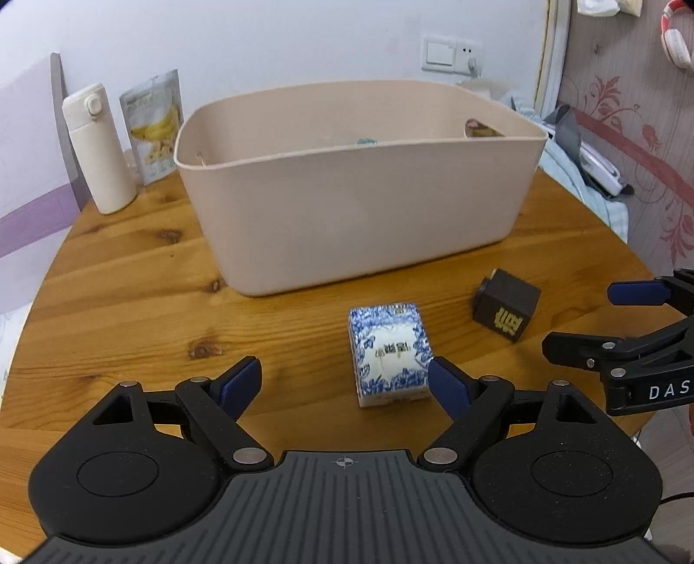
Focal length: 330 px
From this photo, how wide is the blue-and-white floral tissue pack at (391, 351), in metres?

0.048 m

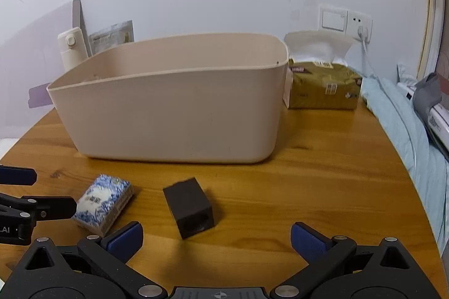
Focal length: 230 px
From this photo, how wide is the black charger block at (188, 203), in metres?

0.032 m

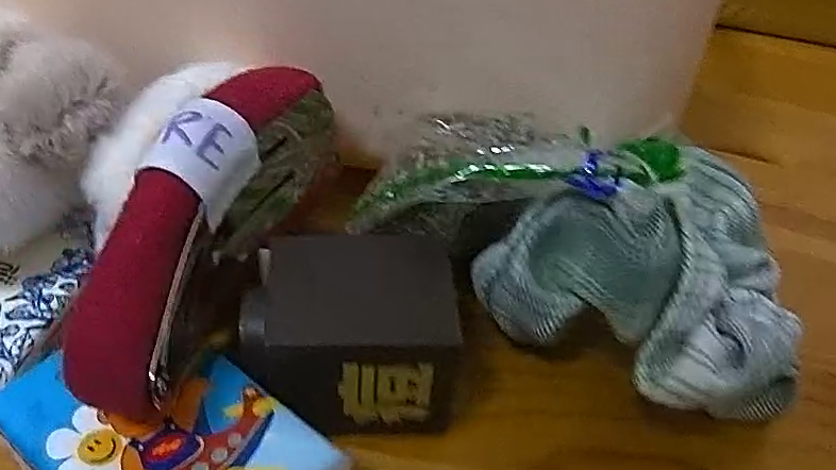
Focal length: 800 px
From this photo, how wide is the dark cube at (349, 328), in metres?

0.044 m

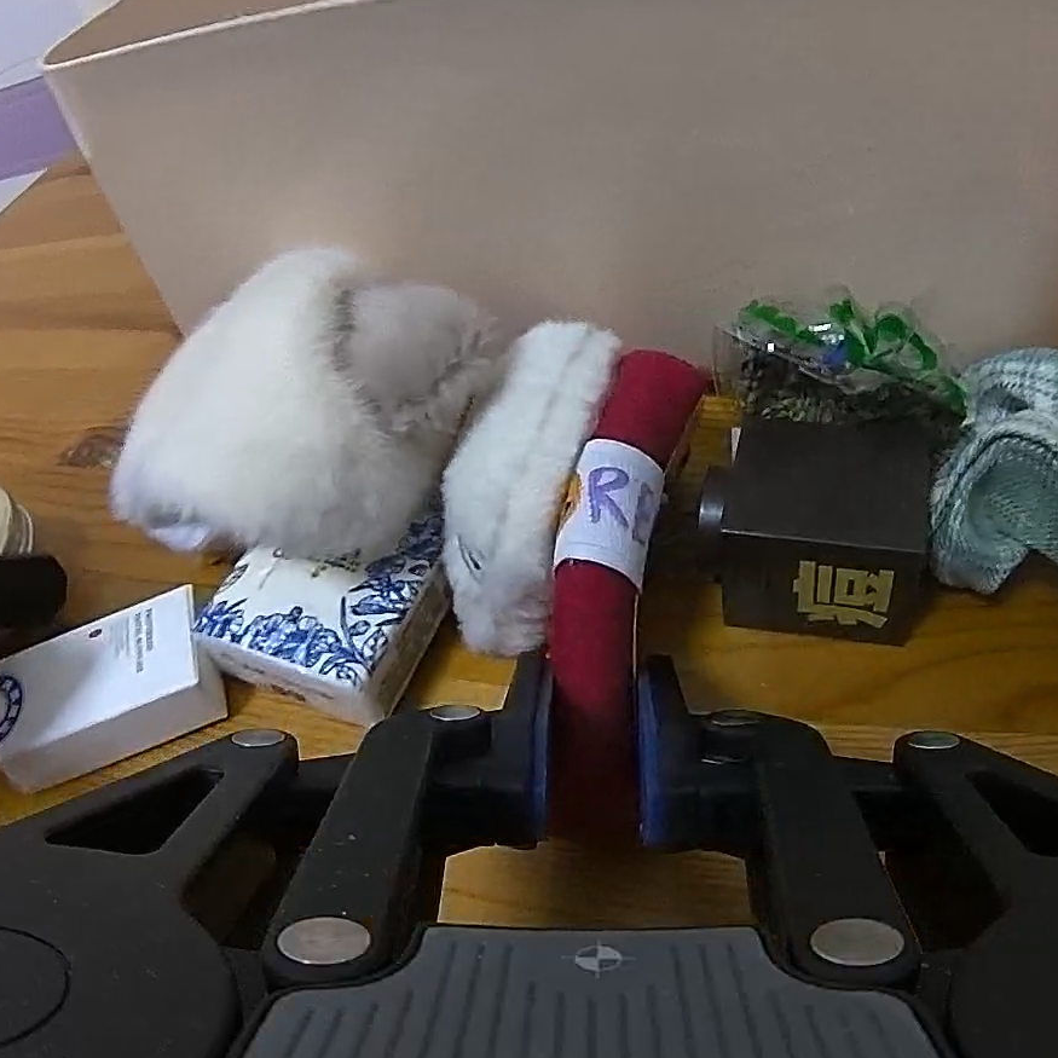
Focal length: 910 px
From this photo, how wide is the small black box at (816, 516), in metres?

0.044 m

